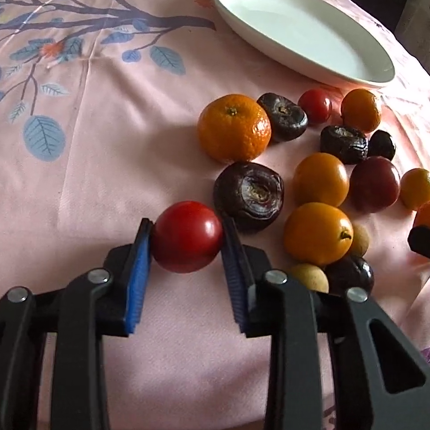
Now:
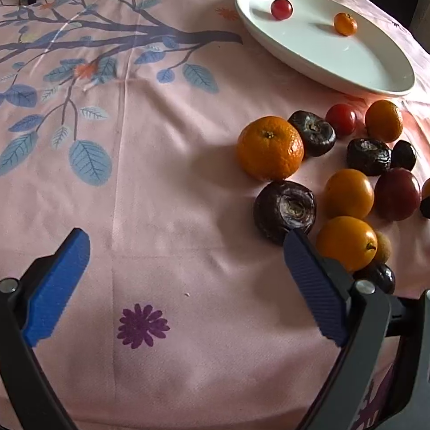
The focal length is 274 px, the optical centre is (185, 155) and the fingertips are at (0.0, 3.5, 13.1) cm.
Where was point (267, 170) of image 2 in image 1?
[229, 149]
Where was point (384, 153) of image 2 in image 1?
[360, 141]
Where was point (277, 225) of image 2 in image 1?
[238, 209]
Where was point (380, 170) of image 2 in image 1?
[356, 158]
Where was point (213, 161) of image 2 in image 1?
[172, 141]
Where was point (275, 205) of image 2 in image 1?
[236, 187]
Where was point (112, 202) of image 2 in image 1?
[61, 179]
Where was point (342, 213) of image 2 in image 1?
[313, 199]
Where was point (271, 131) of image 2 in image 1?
[234, 107]
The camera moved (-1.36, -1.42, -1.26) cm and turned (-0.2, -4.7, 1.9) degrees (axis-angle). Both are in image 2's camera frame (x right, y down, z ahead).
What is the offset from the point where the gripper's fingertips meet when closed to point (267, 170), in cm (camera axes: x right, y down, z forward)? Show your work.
Match in image 1: (229, 149)
Lens distortion: small
Corrected for the turn = (229, 149) rotated by (0.2, 4.7, -1.9) degrees = (252, 146)
Disparity in y = 146 - 170 = -24 px
Pixels from centre = 146 - 155 = -9 px
Depth = (focal length * move down - pixels from centre * move ahead) / disparity = (274 * (-1.42) - (-9) * (-1.26)) / (-24) = (-389.08 - 11.34) / (-24) = -400.42 / (-24) = 16.7 cm
Right of the camera: about 5.2 cm
Down from the camera: about 0.9 cm
From the fingertips = (right, down, depth) - fingertips = (5.2, 0.9, 16.7) - (0.0, 3.5, 13.1) = (5.2, -2.6, 3.6) cm
Would closing now pinch that exact spot? no
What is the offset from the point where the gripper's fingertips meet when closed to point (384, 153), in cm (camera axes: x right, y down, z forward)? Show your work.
Match in image 1: (360, 141)
Lens distortion: too large to triangulate
Estimated depth: about 17.7 cm
Right of the camera: about 15.9 cm
Down from the camera: about -0.1 cm
From the fingertips = (right, down, depth) - fingertips = (15.9, -0.1, 17.7) - (0.0, 3.5, 13.1) = (15.9, -3.6, 4.6) cm
Would closing now pinch that exact spot? no
